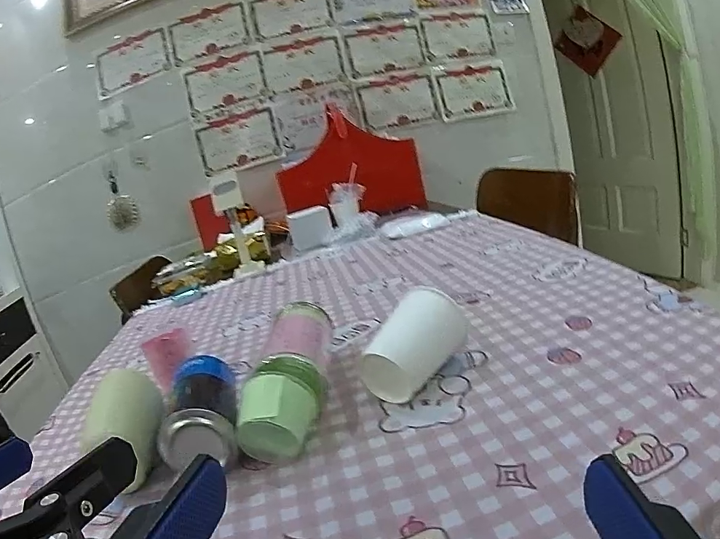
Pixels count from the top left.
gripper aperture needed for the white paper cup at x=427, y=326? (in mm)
59 mm
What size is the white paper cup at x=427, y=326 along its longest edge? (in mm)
105 mm
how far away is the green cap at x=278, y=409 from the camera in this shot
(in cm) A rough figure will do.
31 cm
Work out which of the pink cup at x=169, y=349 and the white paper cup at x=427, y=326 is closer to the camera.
the white paper cup
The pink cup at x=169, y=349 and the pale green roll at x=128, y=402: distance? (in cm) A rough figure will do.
13 cm
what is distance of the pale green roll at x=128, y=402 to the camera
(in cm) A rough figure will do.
33 cm
